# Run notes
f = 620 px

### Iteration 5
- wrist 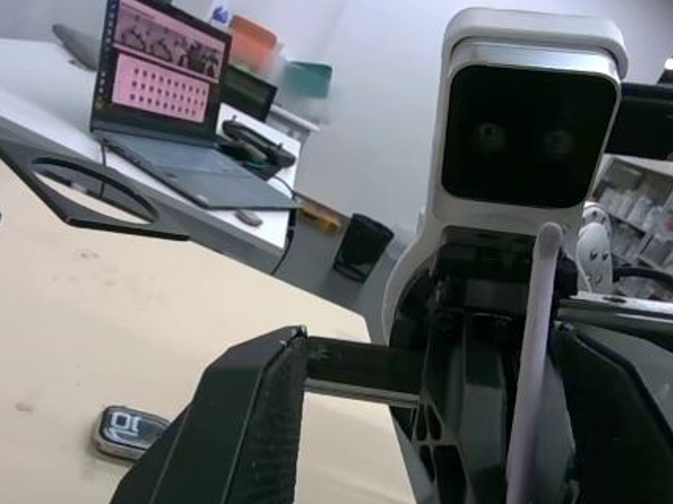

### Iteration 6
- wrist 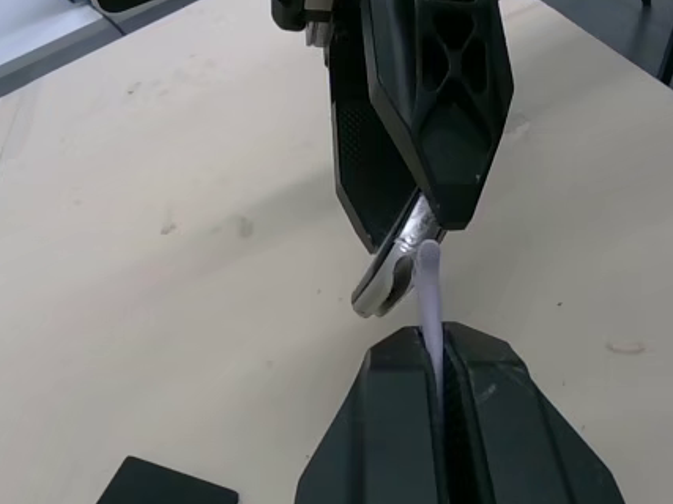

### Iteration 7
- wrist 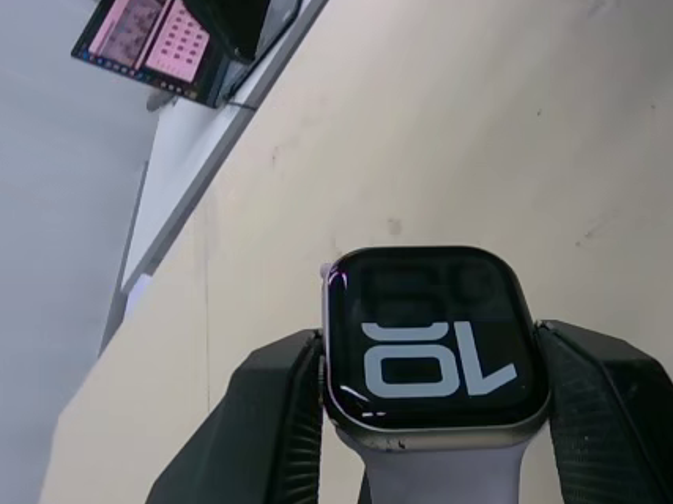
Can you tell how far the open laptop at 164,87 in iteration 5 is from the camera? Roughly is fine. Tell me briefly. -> The open laptop at 164,87 in iteration 5 sits about 1029 mm away.
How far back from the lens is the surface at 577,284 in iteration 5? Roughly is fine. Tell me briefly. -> It's about 179 mm away.
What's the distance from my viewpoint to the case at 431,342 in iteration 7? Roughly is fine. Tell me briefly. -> Approximately 94 mm.
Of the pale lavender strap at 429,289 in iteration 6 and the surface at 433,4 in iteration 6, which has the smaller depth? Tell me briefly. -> The pale lavender strap at 429,289 in iteration 6 is in front.
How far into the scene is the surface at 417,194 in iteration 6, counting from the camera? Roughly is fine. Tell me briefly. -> It's 122 mm away.
